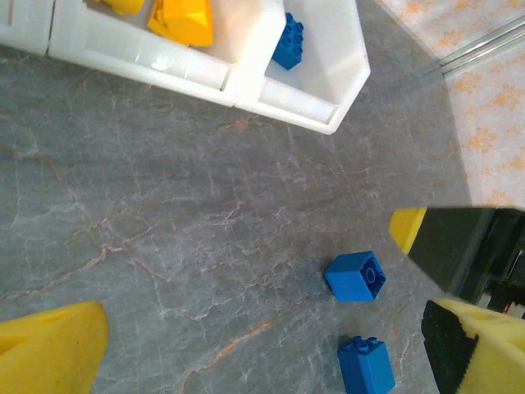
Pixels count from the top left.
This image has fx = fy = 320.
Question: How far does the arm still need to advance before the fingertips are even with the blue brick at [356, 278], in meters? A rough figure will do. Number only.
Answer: 0.15

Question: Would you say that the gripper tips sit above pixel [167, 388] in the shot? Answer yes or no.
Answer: Yes.

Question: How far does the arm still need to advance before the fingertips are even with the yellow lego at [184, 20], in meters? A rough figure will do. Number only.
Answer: 0.18

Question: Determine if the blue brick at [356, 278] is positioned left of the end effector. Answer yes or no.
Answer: No.

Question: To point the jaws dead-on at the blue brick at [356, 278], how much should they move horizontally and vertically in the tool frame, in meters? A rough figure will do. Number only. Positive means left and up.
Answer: (-0.08, -0.11)

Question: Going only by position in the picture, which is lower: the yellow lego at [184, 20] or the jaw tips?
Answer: The jaw tips.

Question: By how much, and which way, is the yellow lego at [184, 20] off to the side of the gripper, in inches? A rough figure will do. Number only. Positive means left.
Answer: +2

